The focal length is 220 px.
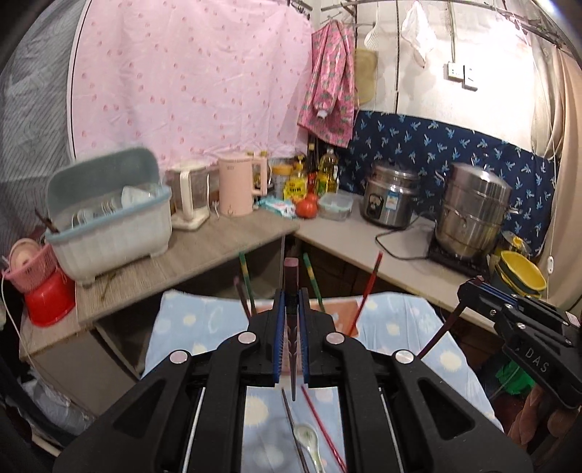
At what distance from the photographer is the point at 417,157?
3.147 feet

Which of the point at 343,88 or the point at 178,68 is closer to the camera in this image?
the point at 178,68

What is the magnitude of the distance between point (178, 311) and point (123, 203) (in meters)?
0.395

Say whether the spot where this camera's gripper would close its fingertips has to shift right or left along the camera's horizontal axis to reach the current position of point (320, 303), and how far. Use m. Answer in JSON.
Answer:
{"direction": "right", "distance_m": 0.050}

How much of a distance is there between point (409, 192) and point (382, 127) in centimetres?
43.9

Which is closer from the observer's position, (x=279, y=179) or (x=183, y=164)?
(x=183, y=164)

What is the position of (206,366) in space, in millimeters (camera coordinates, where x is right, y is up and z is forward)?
(-30, -45, 65)

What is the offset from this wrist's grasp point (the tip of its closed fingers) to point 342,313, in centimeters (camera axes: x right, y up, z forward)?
(9.5, -11.0, 26.6)

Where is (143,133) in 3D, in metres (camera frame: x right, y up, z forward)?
(-0.513, 0.355, 0.591)

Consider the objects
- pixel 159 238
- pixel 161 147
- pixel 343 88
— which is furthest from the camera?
pixel 343 88

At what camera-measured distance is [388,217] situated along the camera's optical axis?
0.901 m

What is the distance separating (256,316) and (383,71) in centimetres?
143.4

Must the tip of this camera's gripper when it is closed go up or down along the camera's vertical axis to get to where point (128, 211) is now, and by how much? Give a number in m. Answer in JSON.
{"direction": "up", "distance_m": 0.098}

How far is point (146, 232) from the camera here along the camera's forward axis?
0.525 meters

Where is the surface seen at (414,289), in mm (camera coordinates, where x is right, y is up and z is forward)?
(371, -158, 589)

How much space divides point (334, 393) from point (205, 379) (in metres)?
0.395

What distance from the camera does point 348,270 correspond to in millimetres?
895

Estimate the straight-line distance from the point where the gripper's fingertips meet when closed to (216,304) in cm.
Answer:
43.8

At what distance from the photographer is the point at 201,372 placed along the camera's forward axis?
61 millimetres

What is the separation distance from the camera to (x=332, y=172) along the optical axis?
3.677 feet

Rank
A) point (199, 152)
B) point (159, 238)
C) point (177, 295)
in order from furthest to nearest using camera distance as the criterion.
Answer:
point (199, 152)
point (159, 238)
point (177, 295)

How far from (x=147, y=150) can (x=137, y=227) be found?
0.246m

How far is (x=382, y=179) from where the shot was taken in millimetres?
867

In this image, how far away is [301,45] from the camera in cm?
92.0

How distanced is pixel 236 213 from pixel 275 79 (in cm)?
72.9

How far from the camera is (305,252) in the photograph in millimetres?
1027
